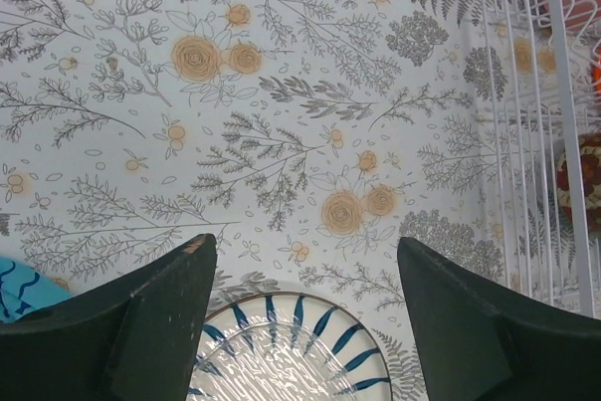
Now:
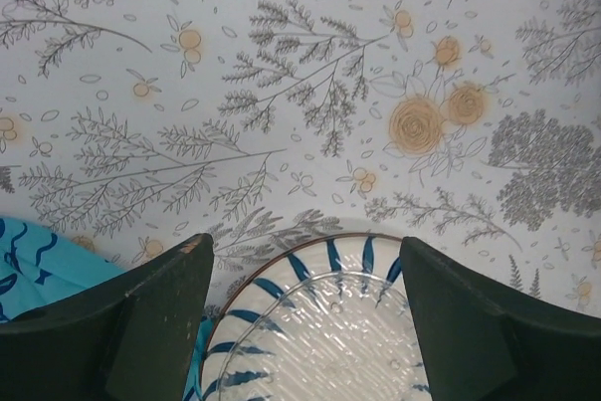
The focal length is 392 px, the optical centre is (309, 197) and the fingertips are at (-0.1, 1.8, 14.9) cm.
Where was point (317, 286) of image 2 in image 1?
[255, 334]
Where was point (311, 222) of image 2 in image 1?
[255, 282]
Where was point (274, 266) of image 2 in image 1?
[220, 315]
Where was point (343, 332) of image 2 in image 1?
[273, 379]
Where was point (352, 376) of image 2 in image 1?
out of view
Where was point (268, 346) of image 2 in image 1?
[207, 387]
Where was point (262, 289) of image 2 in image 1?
[208, 334]
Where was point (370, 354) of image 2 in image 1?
out of view
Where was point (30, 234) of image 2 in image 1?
[17, 271]
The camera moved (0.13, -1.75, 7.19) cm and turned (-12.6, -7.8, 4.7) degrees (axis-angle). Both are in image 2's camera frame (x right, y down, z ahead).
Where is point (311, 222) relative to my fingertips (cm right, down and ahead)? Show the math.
In image 1: (255, 282)
Lens distortion: small
Corrected for the turn = (255, 282) rotated by (12.6, 7.8, -4.7) degrees = (313, 196)
Parallax in y = 196 - 222 = -26 px
Pixels from centre = 196 - 197 = -1 px
Depth = (focal length * move down - pixels from centre * move ahead) / parallax = (392 * (-1.75) - (-1) * 7.19) / (-26) = (-686 - (-7.19)) / (-26) = -678.81 / (-26) = 26.1 cm
Right of the camera = (x - centre x) * depth / focal length = (311 - 309) * 26.1 / 392 = 0.1 cm
Down from the camera = (y - centre y) * depth / focal length = (222 - 197) * 26.1 / 392 = 1.7 cm
From the fingertips = (right, down, depth) - fingertips = (0.1, 1.7, 26.1) - (-0.1, 1.8, 14.9) = (0.2, -0.1, 11.2) cm
Between the fingers? no
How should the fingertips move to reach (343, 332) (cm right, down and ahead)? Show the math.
In image 1: (273, 379)
Lens distortion: small
Corrected for the turn = (273, 379) rotated by (12.6, 7.8, -4.7) degrees = (338, 282)
Parallax in y = 282 - 332 = -50 px
Pixels from centre = 282 - 197 = 85 px
Depth = (focal length * move down - pixels from centre * move ahead) / parallax = (392 * (-1.75) - 85 * 7.19) / (-50) = (-686 - 611.15) / (-50) = -1297.15 / (-50) = 25.9 cm
Right of the camera = (x - centre x) * depth / focal length = (343 - 309) * 25.9 / 392 = 2.2 cm
Down from the camera = (y - centre y) * depth / focal length = (332 - 197) * 25.9 / 392 = 8.9 cm
From the fingertips = (right, down, depth) - fingertips = (2.2, 8.9, 25.9) - (-0.1, 1.8, 14.9) = (2.3, 7.1, 11.0) cm
Between the fingers? no
